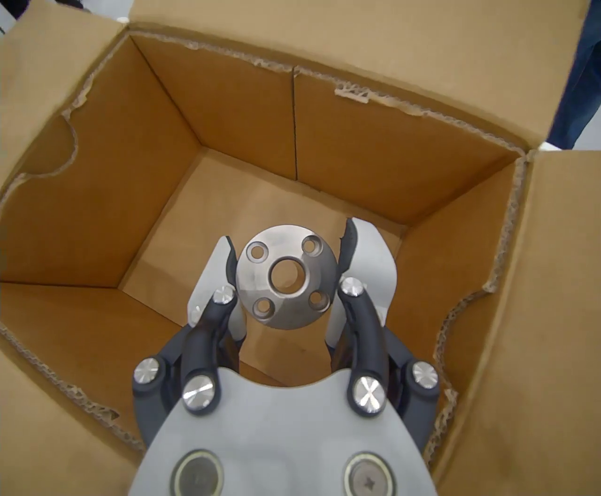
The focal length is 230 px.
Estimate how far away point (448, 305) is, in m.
0.129
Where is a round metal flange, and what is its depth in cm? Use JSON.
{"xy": [293, 307], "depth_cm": 11.2}
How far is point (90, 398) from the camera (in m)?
0.108
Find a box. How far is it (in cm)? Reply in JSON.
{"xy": [176, 129], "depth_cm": 25.4}
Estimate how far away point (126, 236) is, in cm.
25.1
